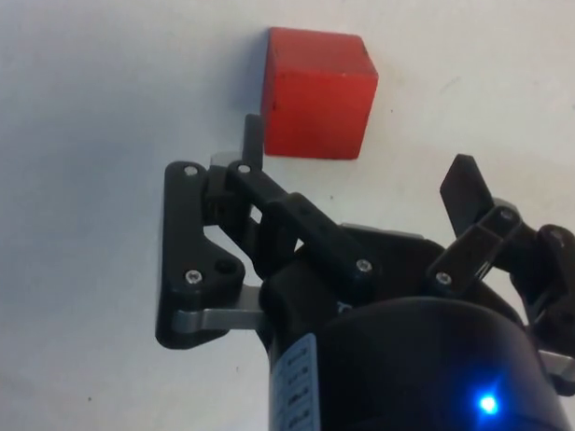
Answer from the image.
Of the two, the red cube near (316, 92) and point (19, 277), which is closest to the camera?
the red cube near (316, 92)
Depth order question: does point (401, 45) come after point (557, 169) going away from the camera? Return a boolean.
false
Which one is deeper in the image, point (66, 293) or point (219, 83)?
point (66, 293)
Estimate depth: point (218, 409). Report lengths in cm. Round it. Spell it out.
fifty-two centimetres
